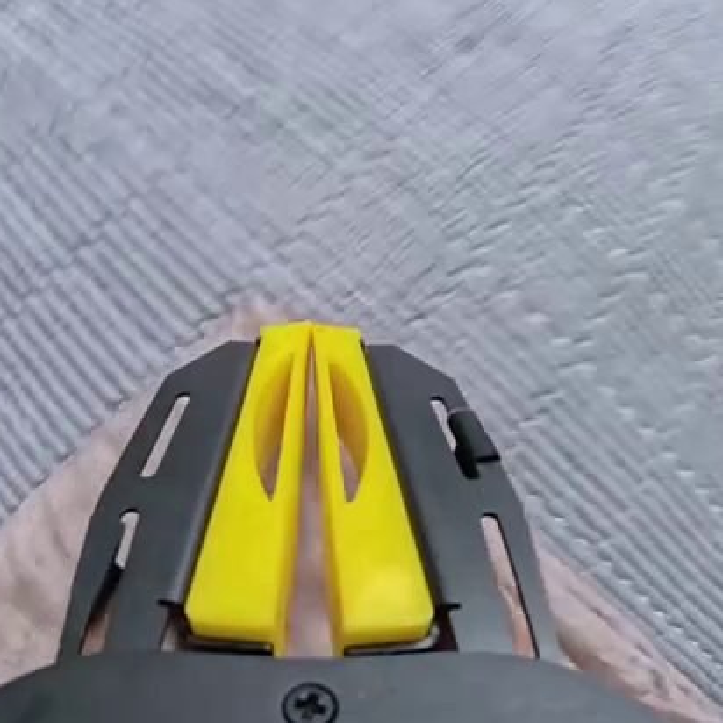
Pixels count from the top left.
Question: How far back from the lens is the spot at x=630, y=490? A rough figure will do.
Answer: around 218 millimeters

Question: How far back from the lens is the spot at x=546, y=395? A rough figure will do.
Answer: around 219 millimeters

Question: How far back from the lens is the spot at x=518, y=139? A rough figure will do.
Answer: around 245 millimeters

